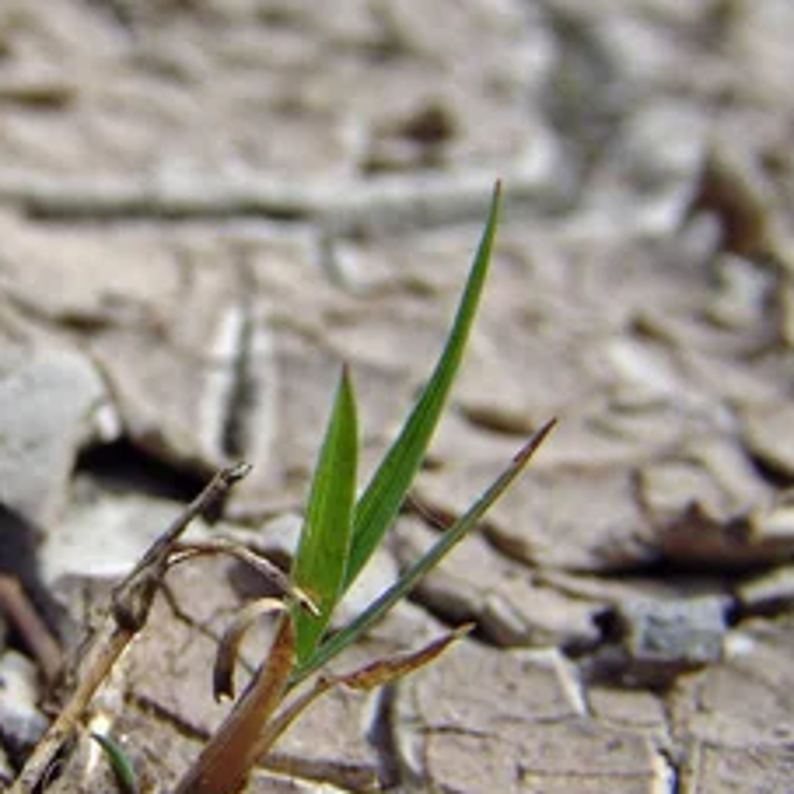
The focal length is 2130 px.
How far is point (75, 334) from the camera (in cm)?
21.1
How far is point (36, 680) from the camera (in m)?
0.173
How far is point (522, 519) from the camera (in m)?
0.196
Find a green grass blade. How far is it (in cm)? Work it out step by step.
Position in the image: (421, 414)
Edges: (355, 575), (501, 183)
Apparent size = √((501 − 355)² + (575 − 183)²) = 418 px
Real size ≈ 2.9 cm
Depth = focal length × real size ÷ apparent size = 2130 × 2.9 ÷ 418 = 14.8 cm
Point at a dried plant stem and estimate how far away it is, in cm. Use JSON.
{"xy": [82, 694], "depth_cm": 16.0}
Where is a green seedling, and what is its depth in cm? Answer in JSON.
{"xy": [292, 610], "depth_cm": 15.0}
